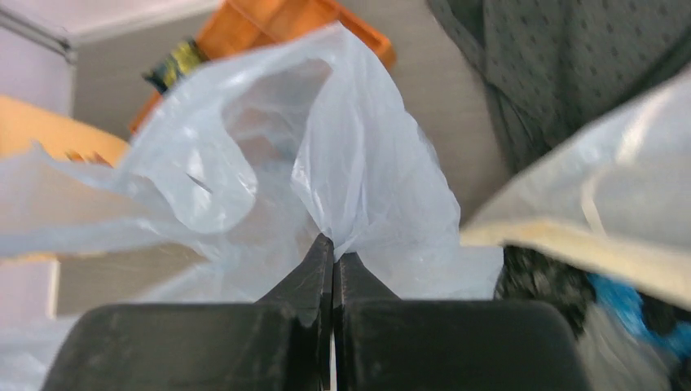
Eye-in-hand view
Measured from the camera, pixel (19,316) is 652 millimetres away.
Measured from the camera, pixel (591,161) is 271 millimetres away.
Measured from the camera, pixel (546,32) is 381 millimetres away.
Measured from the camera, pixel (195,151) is 164 millimetres away.
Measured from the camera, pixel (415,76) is 469 millimetres away.
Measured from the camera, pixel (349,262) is 107 millimetres away.
